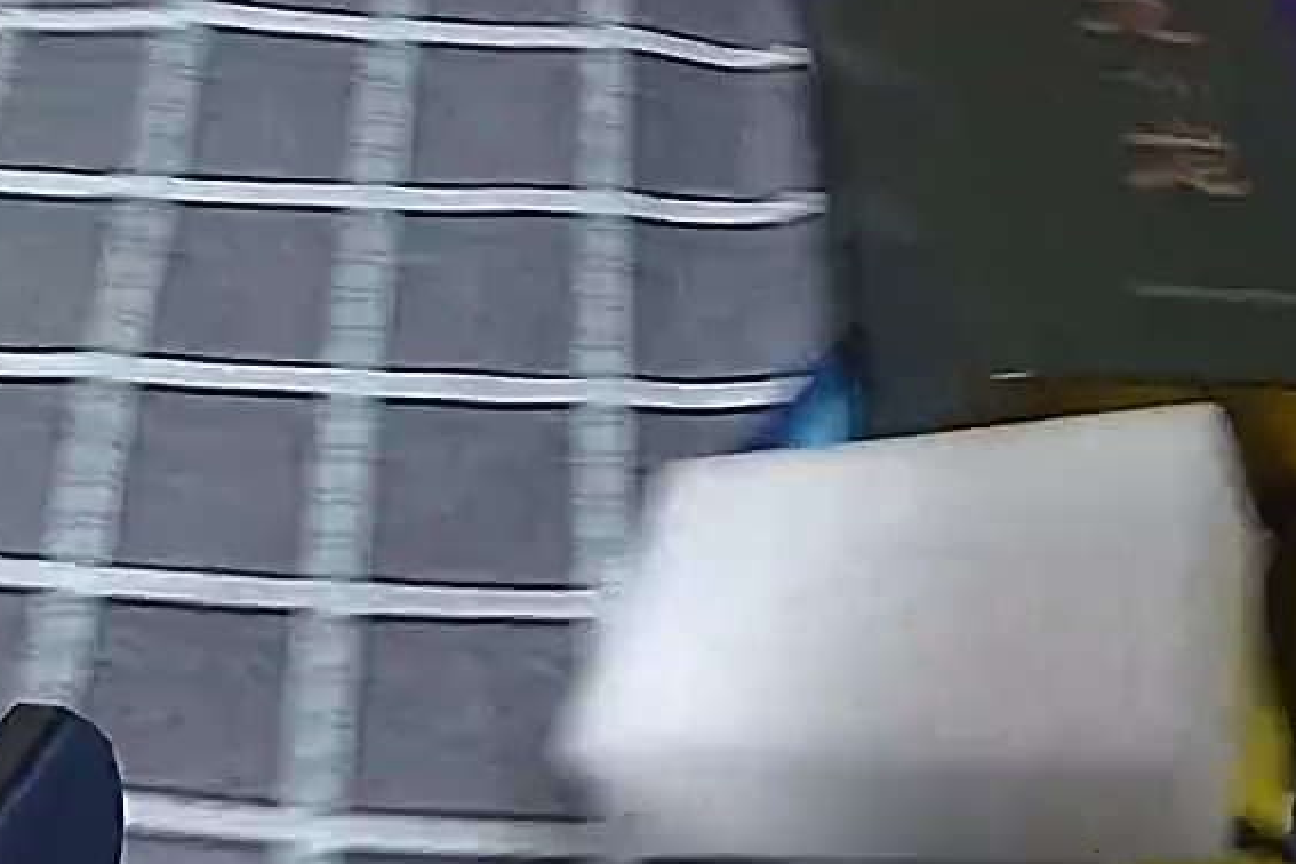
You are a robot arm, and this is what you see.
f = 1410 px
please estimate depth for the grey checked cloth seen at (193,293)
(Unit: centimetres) 24.0 centimetres.
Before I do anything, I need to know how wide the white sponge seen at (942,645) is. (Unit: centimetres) 5.4 centimetres.
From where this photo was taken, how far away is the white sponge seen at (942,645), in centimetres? 15.9 centimetres.
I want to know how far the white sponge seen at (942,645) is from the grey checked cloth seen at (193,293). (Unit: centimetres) 15.0 centimetres.
